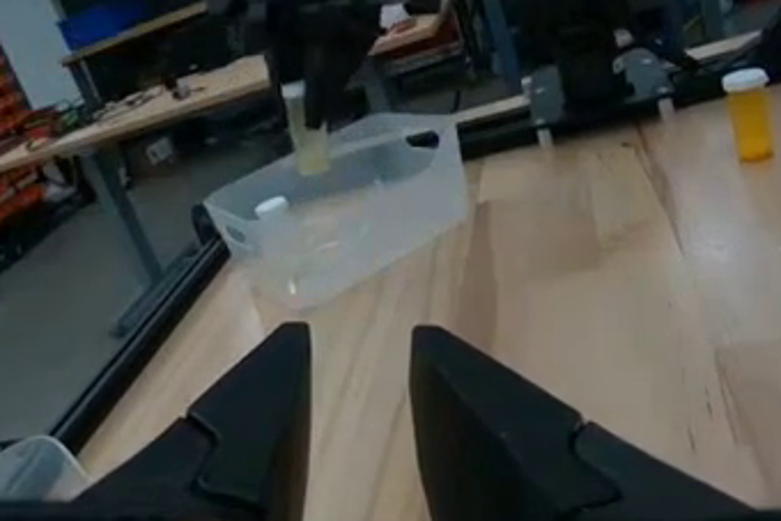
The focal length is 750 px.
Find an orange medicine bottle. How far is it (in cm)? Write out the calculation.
Location: (747, 83)
Edge pixels: (742, 70), (763, 159)
Size in pixels = sqrt((763 - 742)^2 + (159 - 70)^2) = 91 px
True size: about 6.5 cm
Distance = focal length * true size / size in pixels = 750 * 6.5 / 91 = 53.6 cm
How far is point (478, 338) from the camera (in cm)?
44.8
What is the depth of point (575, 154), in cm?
65.5
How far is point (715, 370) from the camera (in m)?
0.352
